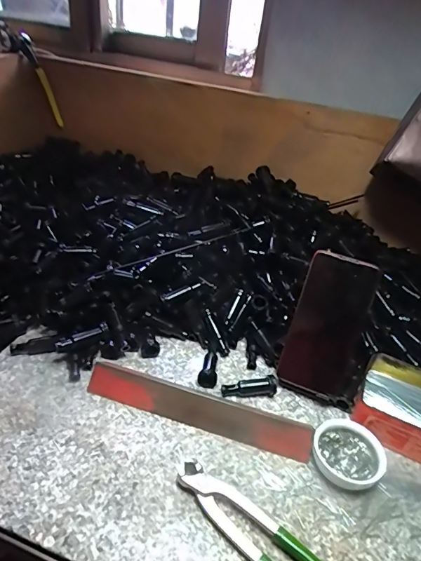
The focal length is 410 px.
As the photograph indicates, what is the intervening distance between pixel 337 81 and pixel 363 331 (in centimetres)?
54.2

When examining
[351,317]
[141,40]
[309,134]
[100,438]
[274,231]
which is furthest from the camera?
[141,40]

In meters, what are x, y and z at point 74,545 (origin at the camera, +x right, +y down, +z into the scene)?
(-0.116, 0.227, 0.348)

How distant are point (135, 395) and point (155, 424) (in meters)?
0.040

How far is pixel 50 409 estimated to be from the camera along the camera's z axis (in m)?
0.453

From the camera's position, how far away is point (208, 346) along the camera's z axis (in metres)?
0.556

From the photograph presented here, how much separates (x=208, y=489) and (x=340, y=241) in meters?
0.389

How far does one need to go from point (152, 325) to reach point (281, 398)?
19.5cm

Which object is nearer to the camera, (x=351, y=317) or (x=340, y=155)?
(x=351, y=317)

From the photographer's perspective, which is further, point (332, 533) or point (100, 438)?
point (100, 438)

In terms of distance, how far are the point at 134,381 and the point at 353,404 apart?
0.262 metres

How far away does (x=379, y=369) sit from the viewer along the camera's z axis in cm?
53.3

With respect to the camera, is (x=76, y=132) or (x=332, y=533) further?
(x=76, y=132)

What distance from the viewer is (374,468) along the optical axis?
41.9 centimetres

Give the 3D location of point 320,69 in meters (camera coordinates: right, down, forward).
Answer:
(0.211, -0.406, 0.778)

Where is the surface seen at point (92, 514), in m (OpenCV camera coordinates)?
(-0.107, 0.213, 0.368)

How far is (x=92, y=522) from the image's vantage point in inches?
14.28

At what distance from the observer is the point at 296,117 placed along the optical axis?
680mm

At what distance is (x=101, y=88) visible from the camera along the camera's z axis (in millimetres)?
749

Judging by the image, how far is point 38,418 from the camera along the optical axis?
1.444ft

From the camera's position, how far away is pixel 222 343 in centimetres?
55.3

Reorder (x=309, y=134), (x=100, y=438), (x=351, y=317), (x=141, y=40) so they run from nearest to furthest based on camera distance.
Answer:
1. (x=100, y=438)
2. (x=351, y=317)
3. (x=309, y=134)
4. (x=141, y=40)

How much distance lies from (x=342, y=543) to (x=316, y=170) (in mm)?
557
